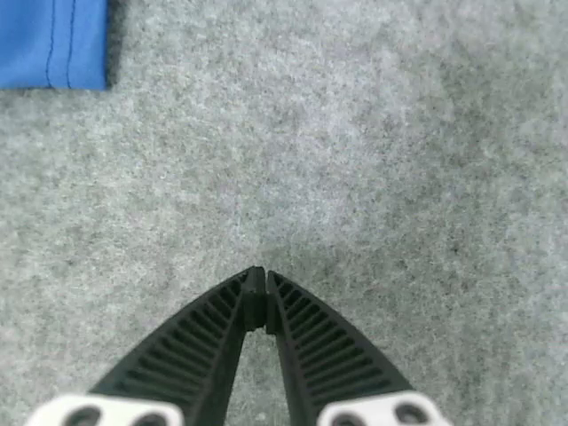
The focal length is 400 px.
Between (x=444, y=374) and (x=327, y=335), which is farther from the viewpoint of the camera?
(x=444, y=374)

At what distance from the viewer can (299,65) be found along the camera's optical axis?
0.476ft

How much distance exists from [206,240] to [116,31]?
0.081 metres

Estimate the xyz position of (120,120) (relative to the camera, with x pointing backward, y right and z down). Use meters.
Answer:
(-0.139, -0.060, -0.032)

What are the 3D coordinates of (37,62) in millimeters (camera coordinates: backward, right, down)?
(-132, -84, -50)

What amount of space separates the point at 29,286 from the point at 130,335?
37 millimetres

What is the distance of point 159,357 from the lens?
8.9 cm

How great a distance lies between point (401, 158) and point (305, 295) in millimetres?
64

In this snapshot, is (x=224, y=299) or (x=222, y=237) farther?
(x=222, y=237)

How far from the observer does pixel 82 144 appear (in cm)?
13.7

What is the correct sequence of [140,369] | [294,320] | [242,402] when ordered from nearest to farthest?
1. [140,369]
2. [294,320]
3. [242,402]

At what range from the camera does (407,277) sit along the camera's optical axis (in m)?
0.140

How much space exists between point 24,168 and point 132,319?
6.3 cm

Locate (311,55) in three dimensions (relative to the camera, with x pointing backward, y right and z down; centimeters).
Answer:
(-14.6, 0.7, -5.7)

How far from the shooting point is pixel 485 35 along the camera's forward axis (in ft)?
0.493

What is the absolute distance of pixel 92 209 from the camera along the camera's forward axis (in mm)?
136

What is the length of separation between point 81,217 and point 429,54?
0.137 meters

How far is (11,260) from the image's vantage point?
0.435ft

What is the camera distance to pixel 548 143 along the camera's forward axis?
148 mm

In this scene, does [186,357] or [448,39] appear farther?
[448,39]

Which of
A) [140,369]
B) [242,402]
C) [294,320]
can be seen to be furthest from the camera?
[242,402]

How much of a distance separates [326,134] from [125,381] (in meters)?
0.100

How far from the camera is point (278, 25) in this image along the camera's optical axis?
14.6 cm
